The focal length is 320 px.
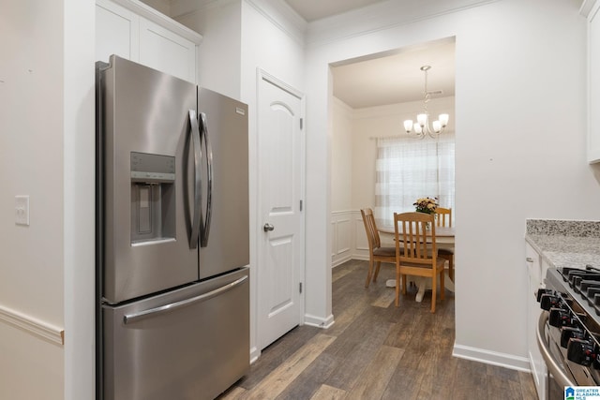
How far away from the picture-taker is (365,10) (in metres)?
2.76

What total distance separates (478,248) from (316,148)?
5.20ft

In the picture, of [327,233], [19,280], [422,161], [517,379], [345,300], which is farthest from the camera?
[422,161]

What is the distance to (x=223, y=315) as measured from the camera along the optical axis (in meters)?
1.90

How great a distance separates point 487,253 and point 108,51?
111 inches

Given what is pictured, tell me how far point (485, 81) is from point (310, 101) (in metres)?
1.44

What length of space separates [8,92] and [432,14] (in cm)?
277

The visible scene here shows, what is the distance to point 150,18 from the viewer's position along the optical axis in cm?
210

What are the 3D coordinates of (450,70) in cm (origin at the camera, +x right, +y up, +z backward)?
(197, 170, -424)

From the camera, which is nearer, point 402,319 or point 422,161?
point 402,319

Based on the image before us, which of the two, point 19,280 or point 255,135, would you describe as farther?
point 255,135

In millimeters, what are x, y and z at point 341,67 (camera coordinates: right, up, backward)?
(523, 1657, -4055)

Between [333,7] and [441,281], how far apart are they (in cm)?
314

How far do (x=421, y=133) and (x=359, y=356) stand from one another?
396 centimetres

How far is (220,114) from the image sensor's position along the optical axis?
191cm

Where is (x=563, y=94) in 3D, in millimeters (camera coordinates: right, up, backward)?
(1743, 700, -2137)

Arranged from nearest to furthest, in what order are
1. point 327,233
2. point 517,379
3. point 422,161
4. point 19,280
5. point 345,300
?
1. point 19,280
2. point 517,379
3. point 327,233
4. point 345,300
5. point 422,161

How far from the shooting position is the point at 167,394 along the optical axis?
1.56 meters

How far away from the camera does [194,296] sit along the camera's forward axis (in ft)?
5.60

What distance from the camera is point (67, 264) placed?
1.33m

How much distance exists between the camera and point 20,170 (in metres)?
1.50

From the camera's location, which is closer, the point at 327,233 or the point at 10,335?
the point at 10,335

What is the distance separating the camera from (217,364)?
6.11 ft
